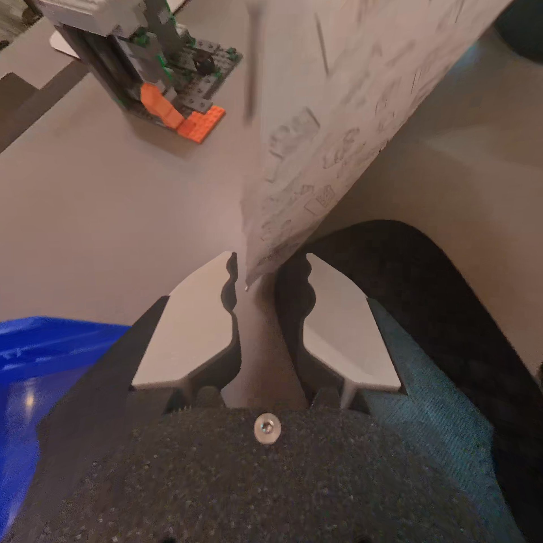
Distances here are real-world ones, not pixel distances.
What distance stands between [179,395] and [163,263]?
0.169m

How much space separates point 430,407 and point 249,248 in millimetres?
81

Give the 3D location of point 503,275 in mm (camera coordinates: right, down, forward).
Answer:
(165, 3, 162)

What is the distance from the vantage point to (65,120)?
289 millimetres

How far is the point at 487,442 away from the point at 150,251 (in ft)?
0.888

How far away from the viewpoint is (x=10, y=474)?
0.568ft

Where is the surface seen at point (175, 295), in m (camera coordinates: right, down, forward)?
(-0.039, 0.010, 0.091)

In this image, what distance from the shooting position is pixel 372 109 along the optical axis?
0.072 metres

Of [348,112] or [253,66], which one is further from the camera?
[253,66]

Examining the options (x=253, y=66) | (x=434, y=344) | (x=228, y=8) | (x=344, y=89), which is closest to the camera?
(x=344, y=89)

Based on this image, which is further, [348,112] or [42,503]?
[348,112]

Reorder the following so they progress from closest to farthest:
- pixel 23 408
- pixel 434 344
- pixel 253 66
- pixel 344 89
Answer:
pixel 344 89
pixel 434 344
pixel 23 408
pixel 253 66

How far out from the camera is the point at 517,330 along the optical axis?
0.152 metres

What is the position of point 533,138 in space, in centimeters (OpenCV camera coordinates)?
(21.6, -11.0, 18.8)

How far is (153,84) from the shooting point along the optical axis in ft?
0.735

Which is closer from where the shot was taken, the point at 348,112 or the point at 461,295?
the point at 348,112

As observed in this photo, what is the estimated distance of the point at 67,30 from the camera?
0.202 m

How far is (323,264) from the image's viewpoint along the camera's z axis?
0.114 m

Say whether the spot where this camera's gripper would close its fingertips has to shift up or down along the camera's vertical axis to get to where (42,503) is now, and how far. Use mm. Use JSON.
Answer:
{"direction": "down", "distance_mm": 51}

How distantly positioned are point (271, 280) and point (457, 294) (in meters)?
0.126

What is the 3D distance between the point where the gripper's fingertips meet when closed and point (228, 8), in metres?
0.382

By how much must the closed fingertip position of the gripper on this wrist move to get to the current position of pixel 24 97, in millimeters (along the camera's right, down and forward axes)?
(-340, -231, 171)

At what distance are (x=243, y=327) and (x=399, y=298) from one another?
0.374 ft

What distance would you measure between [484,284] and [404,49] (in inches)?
6.64

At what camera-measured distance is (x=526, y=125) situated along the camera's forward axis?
19.2 cm

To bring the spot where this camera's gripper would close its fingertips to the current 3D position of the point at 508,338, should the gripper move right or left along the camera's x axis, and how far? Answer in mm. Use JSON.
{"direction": "right", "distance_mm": 158}

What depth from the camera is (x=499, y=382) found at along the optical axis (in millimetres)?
129
